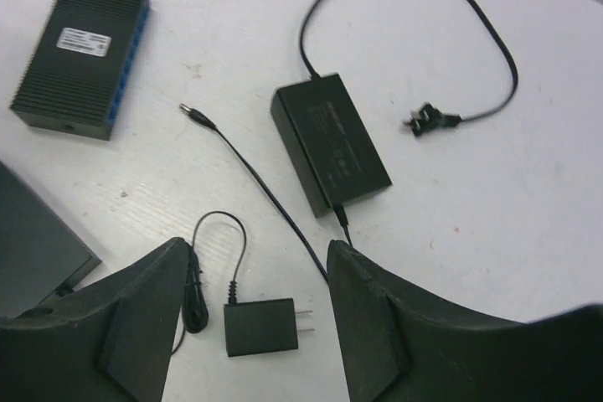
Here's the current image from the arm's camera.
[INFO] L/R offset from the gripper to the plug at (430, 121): 0.15 meters to the right.
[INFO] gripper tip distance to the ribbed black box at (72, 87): 0.21 meters.
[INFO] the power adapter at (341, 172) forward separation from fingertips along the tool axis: 0.11 meters.
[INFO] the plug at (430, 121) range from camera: 0.32 meters.
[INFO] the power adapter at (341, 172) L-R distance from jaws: 0.06 meters to the right.
